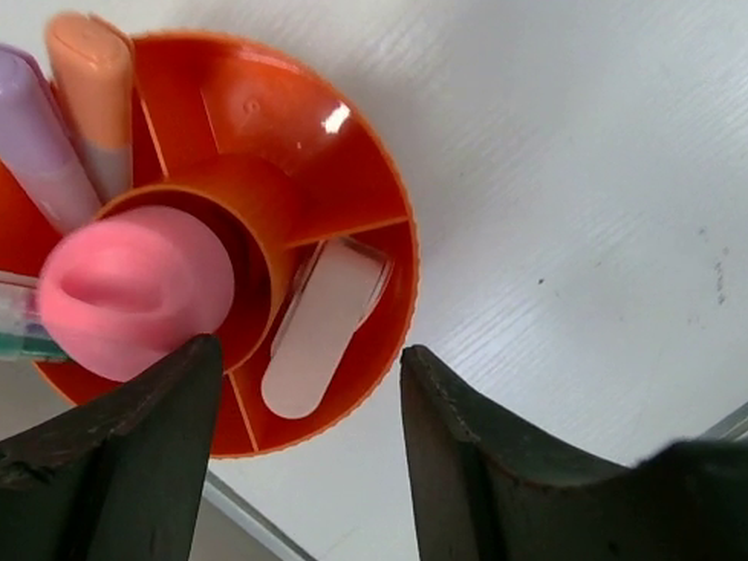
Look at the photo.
The lilac pen at (0, 90) is at a depth of 6 in.
The side of the gripper that the lilac pen at (0, 90) is on is the left.
